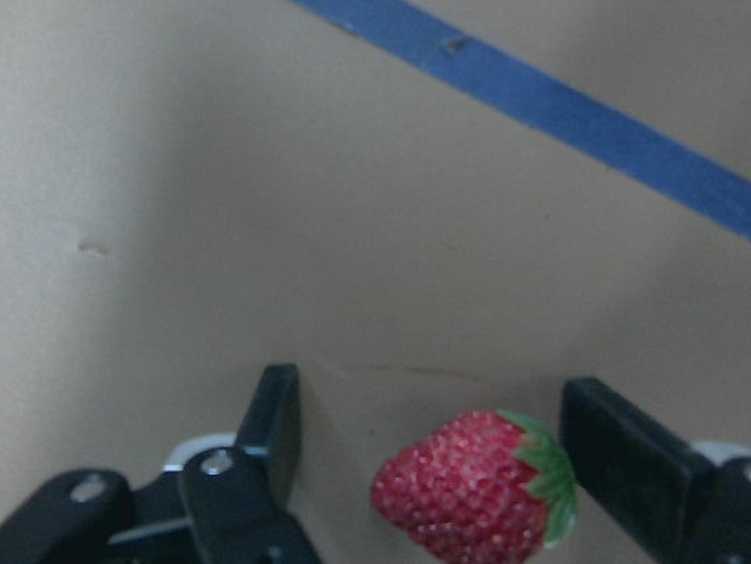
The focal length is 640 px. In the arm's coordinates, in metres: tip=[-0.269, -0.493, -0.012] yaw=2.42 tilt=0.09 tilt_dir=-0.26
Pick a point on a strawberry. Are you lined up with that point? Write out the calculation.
Strawberry: pixel (480, 491)
Going straight down, the gripper lands at: (435, 394)
Gap right in the image ≈ 0.010 m
Gap up in the image ≈ 0.001 m
Image right, in the arm's axes = (cos(yaw), sin(yaw)) = (cos(2.42), sin(2.42)) = (-0.751, 0.661)
Image up, in the arm's axes = (-sin(yaw), cos(yaw)) = (-0.661, -0.751)
Move = gap right * image right + gap up * image up = 0.010 * (-0.751, 0.661) + 0.001 * (-0.661, -0.751) = (-0.008, 0.006) m
Target = tip + move = (-0.269, -0.493) + (-0.008, 0.006) = (-0.277, -0.487) m
Distance to move = sqrt((-0.008)^2 + 0.006^2) = 0.010 m
Lined up (within 0.02 m)? 0.010 < 0.02, so yes
